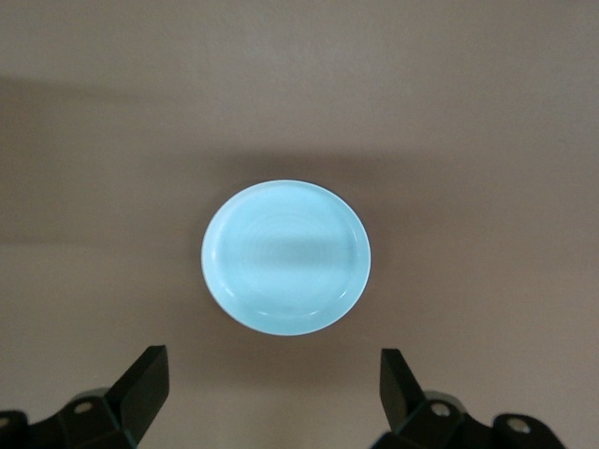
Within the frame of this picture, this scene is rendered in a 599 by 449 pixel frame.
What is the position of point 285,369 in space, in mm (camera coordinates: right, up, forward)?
(-20, -182, 460)

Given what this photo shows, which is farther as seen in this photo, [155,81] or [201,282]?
[201,282]

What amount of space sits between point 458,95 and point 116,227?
388mm

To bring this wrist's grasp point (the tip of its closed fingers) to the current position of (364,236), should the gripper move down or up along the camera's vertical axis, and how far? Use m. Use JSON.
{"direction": "up", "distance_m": 0.049}

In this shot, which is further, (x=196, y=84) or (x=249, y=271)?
(x=249, y=271)

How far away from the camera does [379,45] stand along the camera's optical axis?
1.135 ft

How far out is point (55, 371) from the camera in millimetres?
460

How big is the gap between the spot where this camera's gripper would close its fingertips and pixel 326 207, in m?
0.244

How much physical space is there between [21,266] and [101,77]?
0.785 ft

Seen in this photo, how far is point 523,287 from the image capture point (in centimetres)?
42.5

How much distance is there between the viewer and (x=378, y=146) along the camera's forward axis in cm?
37.5

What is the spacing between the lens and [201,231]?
15.90 inches

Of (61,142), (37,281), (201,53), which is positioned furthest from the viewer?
(37,281)

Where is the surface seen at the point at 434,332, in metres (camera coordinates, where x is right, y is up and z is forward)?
(0.163, -0.131, 0.444)

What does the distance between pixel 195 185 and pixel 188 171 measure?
0.053 ft

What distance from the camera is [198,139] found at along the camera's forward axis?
373 mm

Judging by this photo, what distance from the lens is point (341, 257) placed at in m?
0.410

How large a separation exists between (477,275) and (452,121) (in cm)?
18.1

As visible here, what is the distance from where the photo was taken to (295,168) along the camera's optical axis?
38.3cm

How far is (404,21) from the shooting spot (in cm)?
34.0

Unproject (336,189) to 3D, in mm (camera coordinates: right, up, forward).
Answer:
(37, 39, 390)

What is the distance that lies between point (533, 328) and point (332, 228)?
11.16 inches

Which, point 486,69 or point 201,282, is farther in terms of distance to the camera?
point 201,282

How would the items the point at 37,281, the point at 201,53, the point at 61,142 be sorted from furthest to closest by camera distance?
the point at 37,281 > the point at 61,142 > the point at 201,53

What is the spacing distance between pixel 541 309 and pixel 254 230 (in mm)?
357

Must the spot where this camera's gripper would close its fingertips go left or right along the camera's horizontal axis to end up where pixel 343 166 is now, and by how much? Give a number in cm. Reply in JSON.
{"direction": "right", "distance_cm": 5.5}

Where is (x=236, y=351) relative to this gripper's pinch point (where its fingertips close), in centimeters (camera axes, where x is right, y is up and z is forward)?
(-7.1, -9.7, 28.8)
